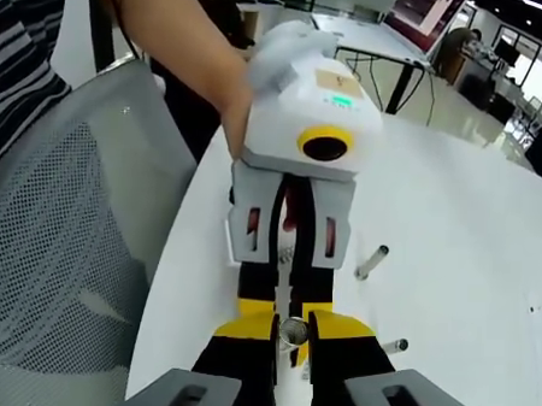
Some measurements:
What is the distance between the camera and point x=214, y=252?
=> 27.1 cm
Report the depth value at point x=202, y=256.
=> 26.6 cm
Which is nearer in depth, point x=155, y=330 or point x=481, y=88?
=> Point x=155, y=330
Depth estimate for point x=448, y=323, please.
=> 23.3 cm
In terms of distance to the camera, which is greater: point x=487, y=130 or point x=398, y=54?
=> Point x=487, y=130
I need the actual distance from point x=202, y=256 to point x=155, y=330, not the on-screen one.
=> 9.7 cm
